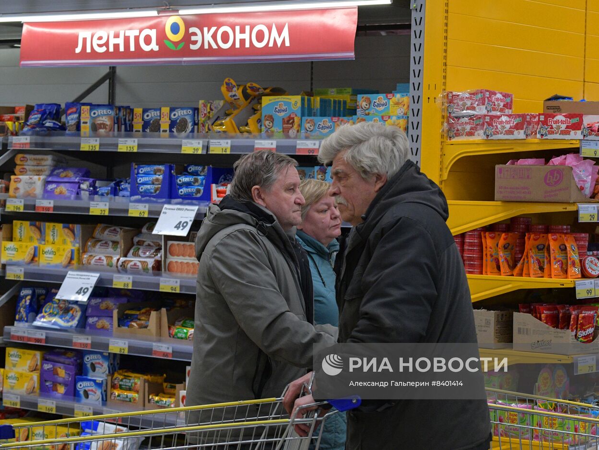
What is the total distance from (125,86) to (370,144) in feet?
12.3

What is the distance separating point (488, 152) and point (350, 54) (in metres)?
0.83

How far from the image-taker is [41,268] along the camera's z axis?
4511 mm

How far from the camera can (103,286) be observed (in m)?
4.56

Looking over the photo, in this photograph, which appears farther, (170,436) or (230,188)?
(170,436)

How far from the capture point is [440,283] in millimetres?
1689

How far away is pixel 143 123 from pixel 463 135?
6.79ft

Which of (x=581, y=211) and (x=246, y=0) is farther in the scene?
(x=246, y=0)

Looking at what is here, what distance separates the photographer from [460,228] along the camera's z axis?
10.7 ft

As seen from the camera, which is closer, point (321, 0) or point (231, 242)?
point (231, 242)

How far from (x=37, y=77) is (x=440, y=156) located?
349 cm

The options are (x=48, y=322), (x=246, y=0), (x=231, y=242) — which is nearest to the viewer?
(x=231, y=242)

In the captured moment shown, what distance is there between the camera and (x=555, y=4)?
374 centimetres

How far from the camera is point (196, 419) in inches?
90.1

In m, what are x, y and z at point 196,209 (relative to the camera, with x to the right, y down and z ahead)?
(-0.58, -0.09, 4.05)

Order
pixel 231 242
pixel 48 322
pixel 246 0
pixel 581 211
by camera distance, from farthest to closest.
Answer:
pixel 48 322 > pixel 246 0 > pixel 581 211 > pixel 231 242

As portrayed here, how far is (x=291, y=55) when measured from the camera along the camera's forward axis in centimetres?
365

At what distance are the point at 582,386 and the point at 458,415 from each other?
2.17 meters

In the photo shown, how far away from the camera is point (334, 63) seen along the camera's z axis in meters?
4.58

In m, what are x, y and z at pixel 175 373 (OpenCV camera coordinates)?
(-0.80, 0.95, 4.64)

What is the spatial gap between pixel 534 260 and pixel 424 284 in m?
1.78

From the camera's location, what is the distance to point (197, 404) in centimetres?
232

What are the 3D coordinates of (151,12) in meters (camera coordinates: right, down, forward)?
(-0.82, -1.17, 3.99)
